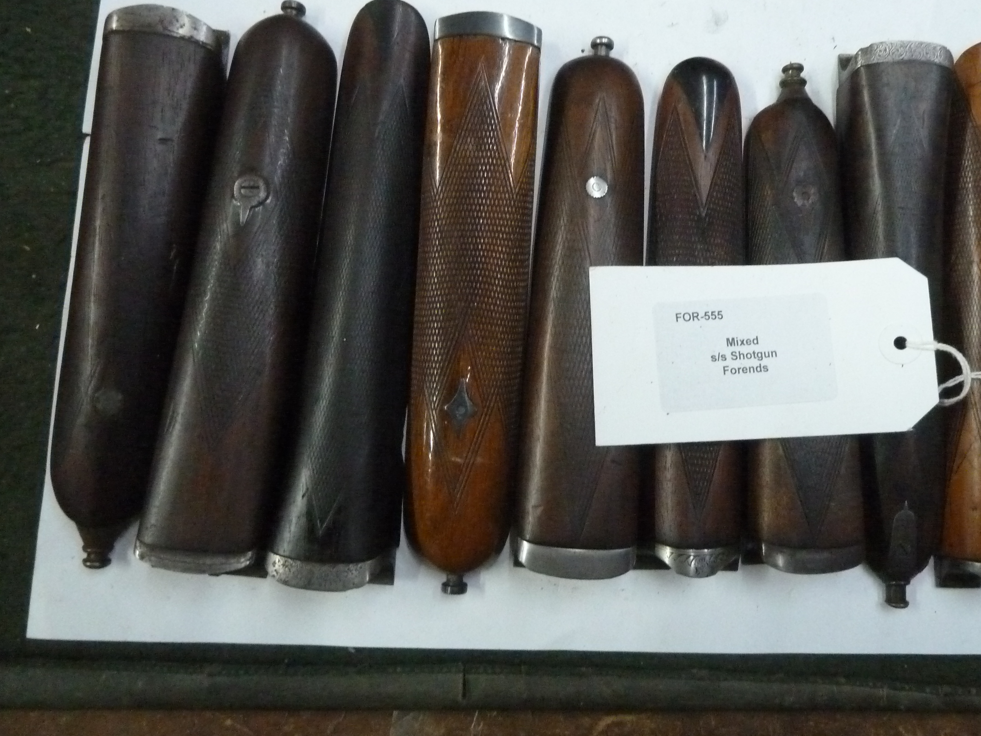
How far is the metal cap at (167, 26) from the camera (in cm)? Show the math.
Endpoints: (107, 15), (228, 41)
Actual span ≈ 4.3 cm
Span in the image = √((228 - 107)² + (41 - 15)²) = 124 px
Focal length ≈ 850 px
Distance from the camera = focal length × actual span / span in the image = 850 × 4.3 / 124 = 29.5 cm
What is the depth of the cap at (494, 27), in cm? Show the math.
Endpoints: (435, 23), (541, 31)
Actual span ≈ 3.8 cm
Span in the image = √((541 - 435)² + (31 - 23)²) = 106 px
Distance from the camera = focal length × actual span / span in the image = 850 × 3.8 / 106 = 30.5 cm
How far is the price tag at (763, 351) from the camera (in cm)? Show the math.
Endpoints: (591, 347), (933, 338)
Actual span ≈ 11.8 cm
Span in the image = √((933 - 591)² + (347 - 338)²) = 342 px
Distance from the camera = focal length × actual span / span in the image = 850 × 11.8 / 342 = 29.3 cm
